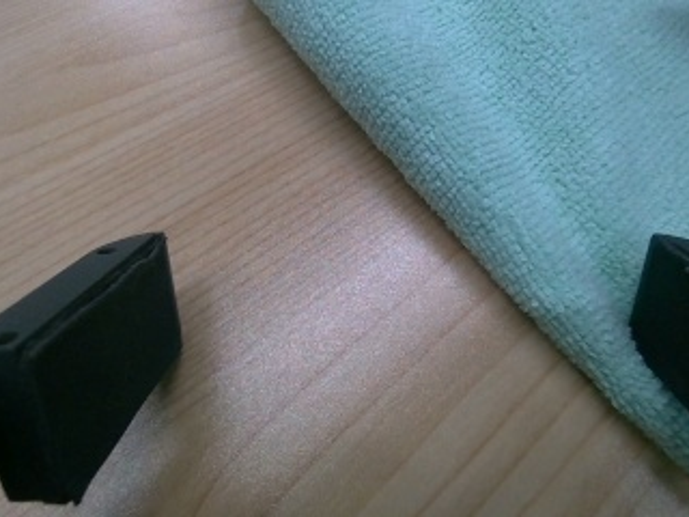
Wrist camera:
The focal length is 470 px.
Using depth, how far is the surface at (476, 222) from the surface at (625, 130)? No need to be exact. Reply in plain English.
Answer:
The actual distance between the surface at (476, 222) and the surface at (625, 130) is close to 45 mm.
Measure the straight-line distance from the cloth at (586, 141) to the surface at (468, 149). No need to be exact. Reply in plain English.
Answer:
From the cloth at (586, 141) to the surface at (468, 149) it is 30 mm.
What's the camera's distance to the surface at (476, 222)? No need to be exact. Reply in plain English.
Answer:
The surface at (476, 222) appears at a camera distance of 91 mm.
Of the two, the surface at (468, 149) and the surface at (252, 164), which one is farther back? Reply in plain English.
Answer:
Depth comparison of the surface at (468, 149) and the surface at (252, 164): the farther is the surface at (252, 164).
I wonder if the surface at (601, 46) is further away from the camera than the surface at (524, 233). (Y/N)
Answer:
Y.
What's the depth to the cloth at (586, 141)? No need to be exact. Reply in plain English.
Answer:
The cloth at (586, 141) has a depth from the camera of 101 mm.
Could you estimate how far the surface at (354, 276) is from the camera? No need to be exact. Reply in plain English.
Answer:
The surface at (354, 276) has a depth from the camera of 102 mm.
